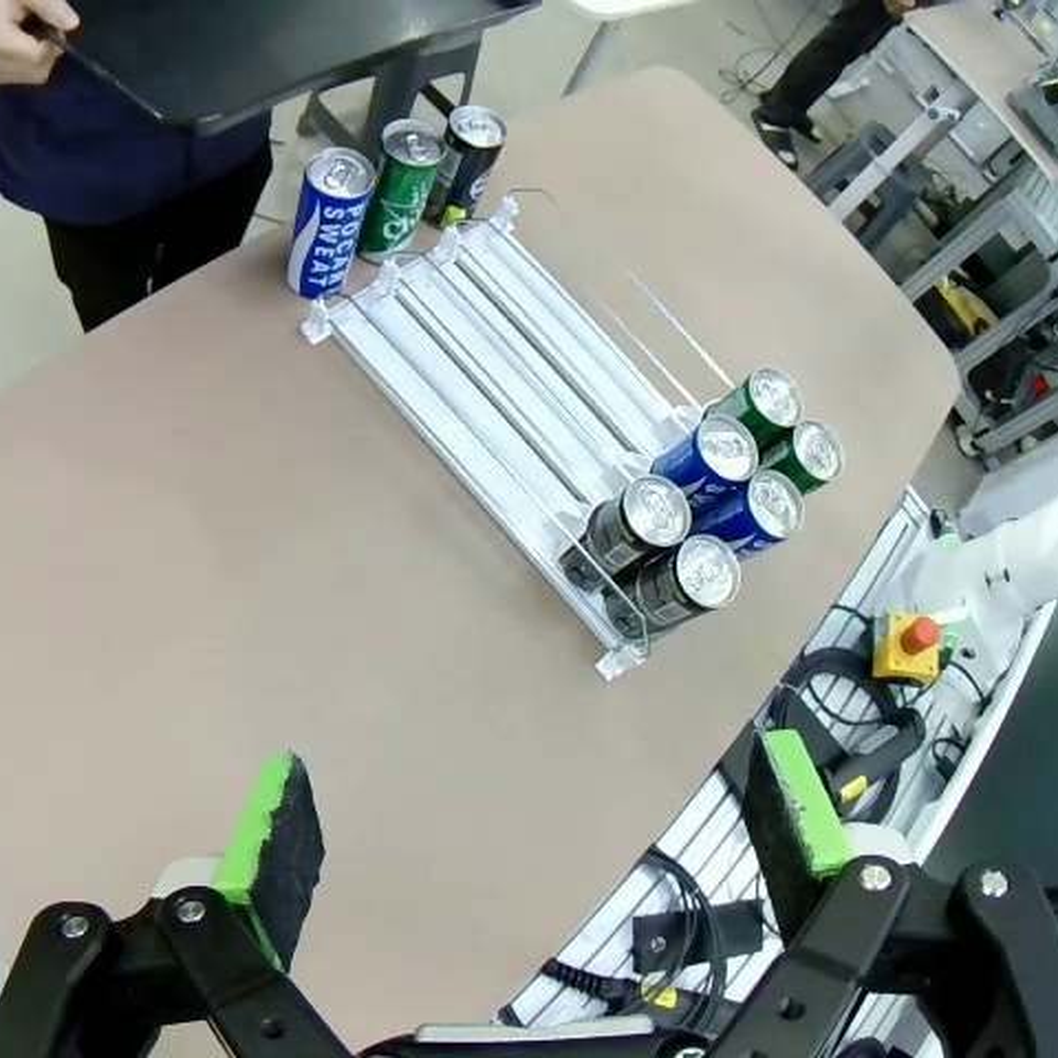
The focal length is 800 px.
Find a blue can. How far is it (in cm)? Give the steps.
Pixel: (715, 461)
Edge pixels: (687, 436), (735, 491)
Span in the image = √((735 - 687)² + (491 - 436)²) = 73 px
Real span ≈ 5.2 cm
Distance = focal length · real span / span in the image = 800 · 5.2 / 73 = 57.0 cm
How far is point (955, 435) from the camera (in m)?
2.220
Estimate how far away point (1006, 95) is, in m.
1.391
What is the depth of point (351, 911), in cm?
50.7
